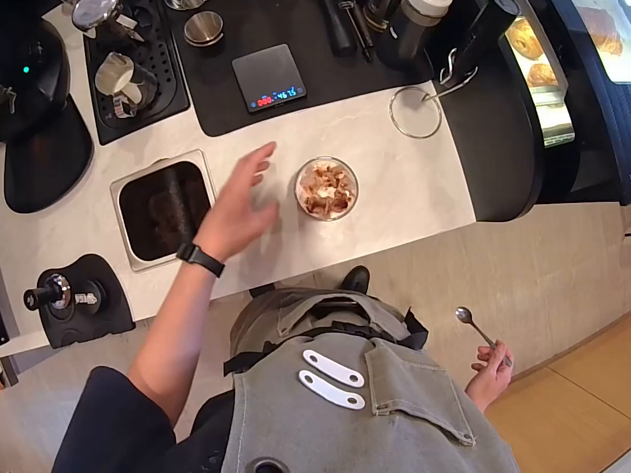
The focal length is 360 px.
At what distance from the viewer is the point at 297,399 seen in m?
0.256

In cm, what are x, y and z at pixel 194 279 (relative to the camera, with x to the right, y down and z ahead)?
(-15.0, 5.3, 42.2)

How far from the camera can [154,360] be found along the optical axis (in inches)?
14.52

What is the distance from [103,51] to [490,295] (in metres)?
1.714

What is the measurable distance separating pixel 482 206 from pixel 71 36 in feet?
2.717

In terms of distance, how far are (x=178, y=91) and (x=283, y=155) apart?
0.208 meters

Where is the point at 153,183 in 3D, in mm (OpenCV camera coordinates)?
(-297, -104, 607)

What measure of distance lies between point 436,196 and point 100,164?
56.5 cm

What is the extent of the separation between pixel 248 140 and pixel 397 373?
1.309 feet

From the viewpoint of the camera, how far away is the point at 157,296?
0.536m

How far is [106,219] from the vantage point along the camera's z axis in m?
0.525

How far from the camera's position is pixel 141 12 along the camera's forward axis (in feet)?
1.694

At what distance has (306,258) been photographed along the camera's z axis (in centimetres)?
54.8

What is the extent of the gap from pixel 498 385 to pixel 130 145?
2.501ft

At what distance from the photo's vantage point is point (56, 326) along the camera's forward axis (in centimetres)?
51.9

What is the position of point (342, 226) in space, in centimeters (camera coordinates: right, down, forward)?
(4.2, -1.6, 55.0)

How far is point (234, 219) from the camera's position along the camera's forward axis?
0.444 m

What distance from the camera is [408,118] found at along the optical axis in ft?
1.822
